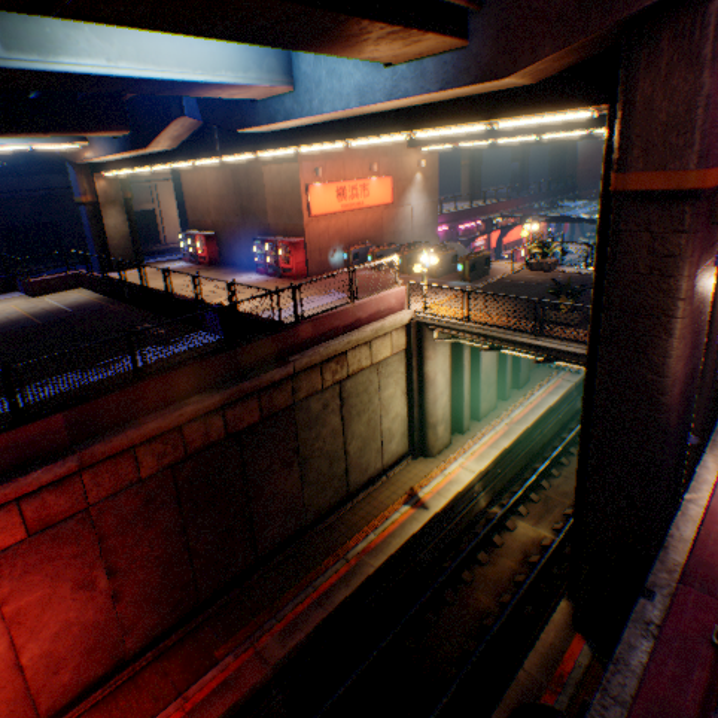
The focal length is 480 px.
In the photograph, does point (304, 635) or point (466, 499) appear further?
point (466, 499)

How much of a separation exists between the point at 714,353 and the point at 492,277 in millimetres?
11823

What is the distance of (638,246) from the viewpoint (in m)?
9.18

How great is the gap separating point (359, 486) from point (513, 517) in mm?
5821

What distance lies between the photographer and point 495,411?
23469 mm

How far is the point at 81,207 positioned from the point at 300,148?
20318mm

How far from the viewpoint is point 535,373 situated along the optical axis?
89.1 ft

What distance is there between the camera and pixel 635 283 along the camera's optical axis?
9447 millimetres

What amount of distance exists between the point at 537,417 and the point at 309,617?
1396 cm

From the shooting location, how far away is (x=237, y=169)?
2606 cm

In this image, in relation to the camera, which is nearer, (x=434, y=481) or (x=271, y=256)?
(x=434, y=481)

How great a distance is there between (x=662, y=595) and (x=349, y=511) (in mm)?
12056

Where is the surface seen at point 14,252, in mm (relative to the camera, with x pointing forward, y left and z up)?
(37249, 28556, 8836)

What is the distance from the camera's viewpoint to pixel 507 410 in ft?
77.1

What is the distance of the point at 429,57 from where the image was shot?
9.83 m

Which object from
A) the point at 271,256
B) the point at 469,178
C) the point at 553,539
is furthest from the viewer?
the point at 469,178

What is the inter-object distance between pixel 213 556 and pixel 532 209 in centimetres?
3939

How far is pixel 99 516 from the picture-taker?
36.1ft

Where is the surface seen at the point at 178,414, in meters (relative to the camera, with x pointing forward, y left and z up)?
(11.67, 4.46, -1.34)

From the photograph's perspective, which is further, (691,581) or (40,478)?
(40,478)

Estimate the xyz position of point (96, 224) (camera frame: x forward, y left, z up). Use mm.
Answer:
(28695, 16699, 8582)

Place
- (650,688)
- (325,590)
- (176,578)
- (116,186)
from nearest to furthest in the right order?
1. (650,688)
2. (176,578)
3. (325,590)
4. (116,186)

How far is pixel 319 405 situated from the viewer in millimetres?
15690
